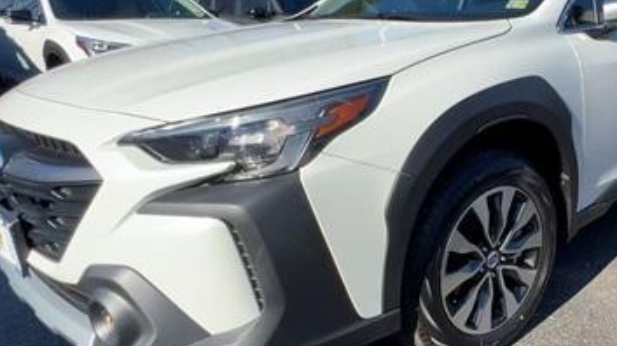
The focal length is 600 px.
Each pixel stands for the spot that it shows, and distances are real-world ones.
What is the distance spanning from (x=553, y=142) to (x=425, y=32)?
0.68 m

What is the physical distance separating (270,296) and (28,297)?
946 millimetres

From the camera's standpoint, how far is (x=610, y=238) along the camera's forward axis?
3238 millimetres

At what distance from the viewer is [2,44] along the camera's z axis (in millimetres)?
7903

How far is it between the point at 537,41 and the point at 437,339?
1190mm

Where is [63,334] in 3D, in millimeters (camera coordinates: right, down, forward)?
(-709, 476, 1946)

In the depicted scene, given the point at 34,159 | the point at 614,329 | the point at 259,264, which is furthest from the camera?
the point at 614,329

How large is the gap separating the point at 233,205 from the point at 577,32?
1654 millimetres

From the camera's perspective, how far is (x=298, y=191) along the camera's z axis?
1636 millimetres

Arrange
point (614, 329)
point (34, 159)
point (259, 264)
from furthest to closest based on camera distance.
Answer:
1. point (614, 329)
2. point (34, 159)
3. point (259, 264)

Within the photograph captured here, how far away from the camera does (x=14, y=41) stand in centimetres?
745

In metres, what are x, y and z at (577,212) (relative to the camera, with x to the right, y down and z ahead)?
(1.16, 0.17, 2.48)

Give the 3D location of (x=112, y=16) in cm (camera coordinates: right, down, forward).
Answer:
(-206, -169, 685)

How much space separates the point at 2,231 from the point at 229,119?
3.33ft

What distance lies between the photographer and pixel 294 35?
2455 millimetres

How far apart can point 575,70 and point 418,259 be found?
107 cm

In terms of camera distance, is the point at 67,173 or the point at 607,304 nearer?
the point at 67,173

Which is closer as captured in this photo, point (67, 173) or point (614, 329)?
point (67, 173)

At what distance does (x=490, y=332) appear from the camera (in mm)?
2258

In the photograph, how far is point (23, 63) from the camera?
7254mm

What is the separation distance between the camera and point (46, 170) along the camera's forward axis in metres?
1.89

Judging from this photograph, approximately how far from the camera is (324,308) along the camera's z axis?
175cm

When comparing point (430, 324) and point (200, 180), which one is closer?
point (200, 180)
